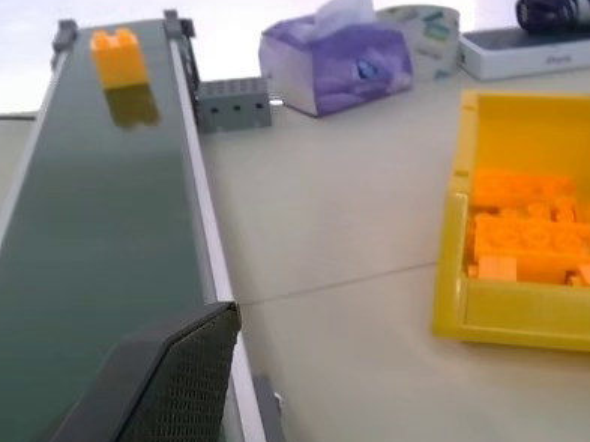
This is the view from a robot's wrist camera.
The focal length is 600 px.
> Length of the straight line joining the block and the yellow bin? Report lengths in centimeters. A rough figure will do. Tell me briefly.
I'd say 34cm.
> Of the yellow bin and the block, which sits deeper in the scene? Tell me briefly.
I'd go with the block.
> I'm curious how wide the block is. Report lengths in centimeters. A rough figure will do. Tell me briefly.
Approximately 3cm.
